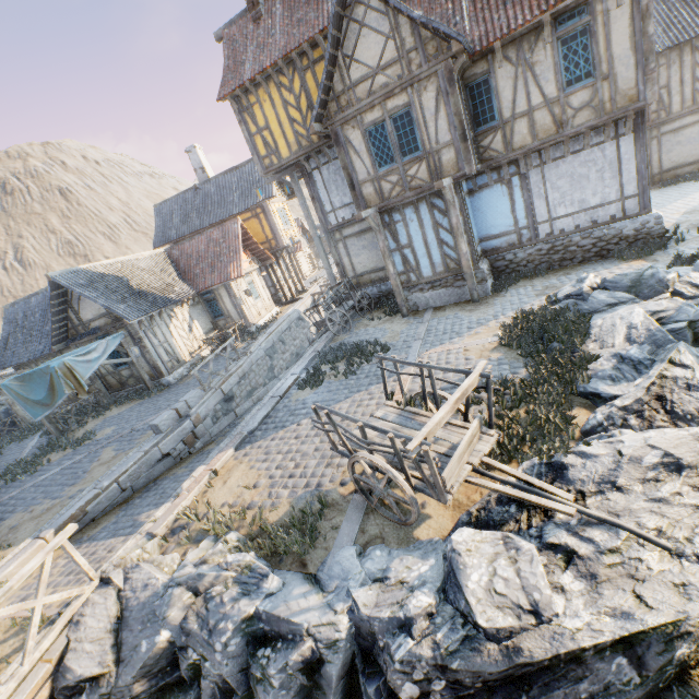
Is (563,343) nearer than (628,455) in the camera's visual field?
No

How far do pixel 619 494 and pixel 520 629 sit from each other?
1.79 metres

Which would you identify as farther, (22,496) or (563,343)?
(22,496)

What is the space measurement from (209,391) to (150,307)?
6.45m

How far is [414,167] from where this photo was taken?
1123cm

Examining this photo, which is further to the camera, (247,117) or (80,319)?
(80,319)

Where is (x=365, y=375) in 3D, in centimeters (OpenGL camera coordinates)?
(45, -73, -992)

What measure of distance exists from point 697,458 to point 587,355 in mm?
3032

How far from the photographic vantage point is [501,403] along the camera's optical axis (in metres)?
6.34

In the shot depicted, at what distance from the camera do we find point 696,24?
15156 mm

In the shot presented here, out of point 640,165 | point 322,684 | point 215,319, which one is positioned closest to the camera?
point 322,684

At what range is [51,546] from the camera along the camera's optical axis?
516 cm

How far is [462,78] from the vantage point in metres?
10.6

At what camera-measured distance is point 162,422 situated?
11.0m

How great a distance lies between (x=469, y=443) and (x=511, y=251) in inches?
406

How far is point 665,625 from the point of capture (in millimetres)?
2830

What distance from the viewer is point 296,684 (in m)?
3.87

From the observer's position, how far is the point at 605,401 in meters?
5.59

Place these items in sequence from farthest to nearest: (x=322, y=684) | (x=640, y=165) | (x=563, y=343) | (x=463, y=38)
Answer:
(x=640, y=165) > (x=463, y=38) > (x=563, y=343) > (x=322, y=684)

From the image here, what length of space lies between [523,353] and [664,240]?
745cm

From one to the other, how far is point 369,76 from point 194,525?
1273 cm

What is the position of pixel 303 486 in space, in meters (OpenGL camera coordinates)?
(-0.86, -2.53, -6.46)

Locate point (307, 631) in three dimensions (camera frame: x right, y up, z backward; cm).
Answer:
(-47, -318, -394)
